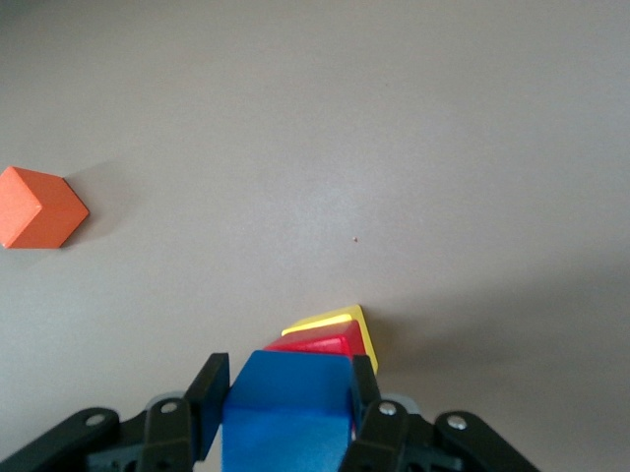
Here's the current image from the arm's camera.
the red block seen at x=317, y=343 vs the blue block seen at x=285, y=413 farther: the red block
the spot at pixel x=518, y=383 distance from lens: 0.263m
lens-to-spot at pixel x=124, y=406 distance: 0.333m
closer one (the spot at pixel x=276, y=102, the spot at pixel x=384, y=444): the spot at pixel x=384, y=444
viewer distance to the spot at pixel x=368, y=111: 0.294m
measured depth of the spot at pixel x=173, y=240: 0.328m
Euclidean distance the blue block seen at x=285, y=413 to the spot at pixel x=466, y=142: 0.227m
